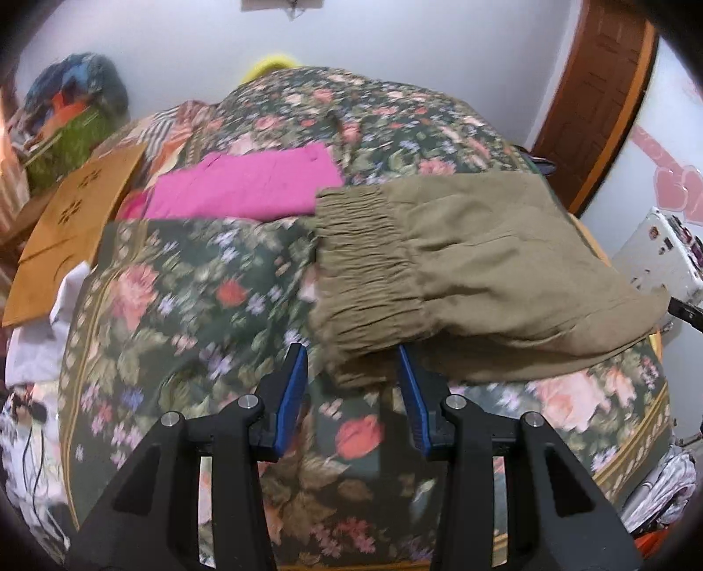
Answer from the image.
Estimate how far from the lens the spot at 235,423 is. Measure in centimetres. 6.1cm
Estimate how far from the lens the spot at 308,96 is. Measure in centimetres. 51.3cm
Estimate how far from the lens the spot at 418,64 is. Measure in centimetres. 120.9cm
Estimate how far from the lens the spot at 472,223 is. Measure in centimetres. 17.8cm
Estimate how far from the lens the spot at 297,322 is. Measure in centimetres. 20.0cm
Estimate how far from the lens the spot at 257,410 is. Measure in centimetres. 6.7cm
